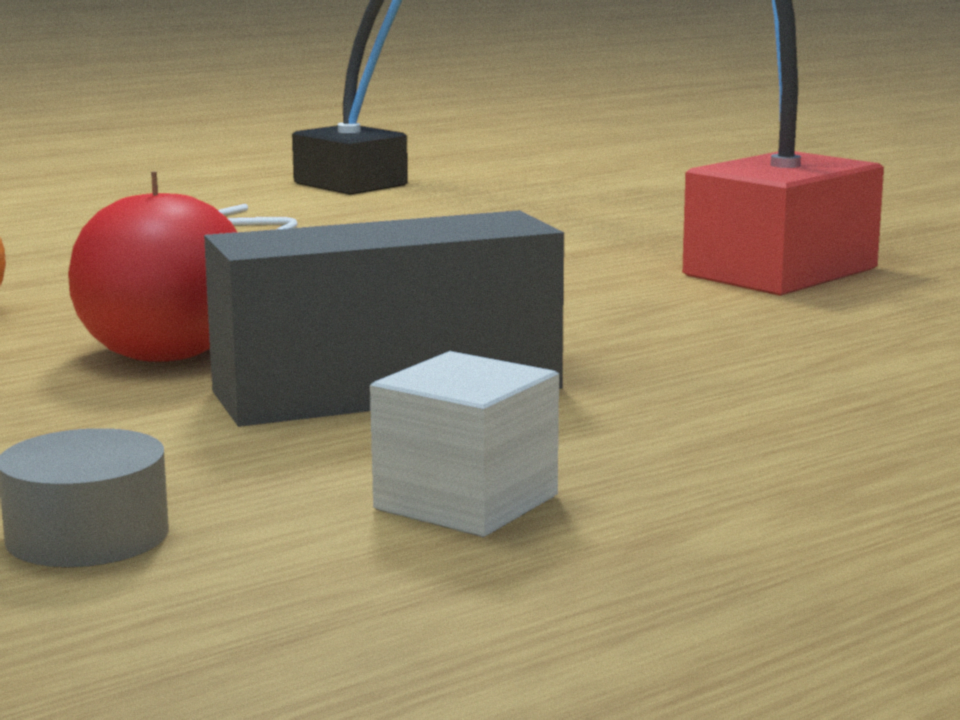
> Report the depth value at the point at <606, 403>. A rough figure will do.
~66 cm
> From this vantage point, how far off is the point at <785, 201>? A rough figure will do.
~81 cm
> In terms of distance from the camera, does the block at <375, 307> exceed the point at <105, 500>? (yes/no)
Yes
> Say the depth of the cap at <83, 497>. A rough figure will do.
~50 cm
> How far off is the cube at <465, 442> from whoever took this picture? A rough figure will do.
~52 cm
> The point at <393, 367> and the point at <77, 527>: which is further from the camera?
The point at <393, 367>
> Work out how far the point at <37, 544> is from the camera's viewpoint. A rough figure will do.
~51 cm
